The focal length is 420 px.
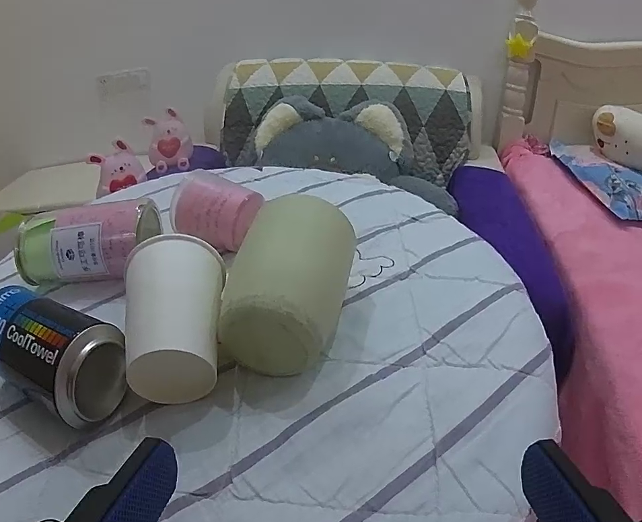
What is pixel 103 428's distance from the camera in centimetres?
20.8

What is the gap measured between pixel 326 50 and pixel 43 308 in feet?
3.753

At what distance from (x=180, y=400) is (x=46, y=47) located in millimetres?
1707

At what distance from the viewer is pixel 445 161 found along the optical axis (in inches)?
39.78

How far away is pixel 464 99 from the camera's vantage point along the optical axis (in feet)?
3.263

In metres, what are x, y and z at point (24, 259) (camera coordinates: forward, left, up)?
(0.302, 0.263, 0.012)

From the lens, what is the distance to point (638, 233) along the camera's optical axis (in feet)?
2.351

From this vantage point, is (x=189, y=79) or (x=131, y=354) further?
(x=189, y=79)

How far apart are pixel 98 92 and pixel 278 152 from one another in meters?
0.905

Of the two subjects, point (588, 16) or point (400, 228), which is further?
point (588, 16)

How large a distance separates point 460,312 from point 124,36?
1.460 m

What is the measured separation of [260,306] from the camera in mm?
213

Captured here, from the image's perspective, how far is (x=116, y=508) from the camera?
0.070 meters

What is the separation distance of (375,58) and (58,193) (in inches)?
43.62

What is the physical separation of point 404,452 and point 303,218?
0.153 m

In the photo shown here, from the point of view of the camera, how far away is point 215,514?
167 mm

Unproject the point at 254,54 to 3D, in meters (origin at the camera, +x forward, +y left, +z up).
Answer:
(1.174, 0.212, 0.648)

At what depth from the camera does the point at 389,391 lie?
0.748ft

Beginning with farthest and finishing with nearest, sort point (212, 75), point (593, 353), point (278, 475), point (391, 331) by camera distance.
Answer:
point (212, 75)
point (593, 353)
point (391, 331)
point (278, 475)

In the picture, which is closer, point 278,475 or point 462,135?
point 278,475

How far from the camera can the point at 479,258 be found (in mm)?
351

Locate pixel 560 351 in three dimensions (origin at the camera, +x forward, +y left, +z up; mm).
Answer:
(553, -369, -130)

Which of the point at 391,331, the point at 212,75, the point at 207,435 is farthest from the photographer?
the point at 212,75
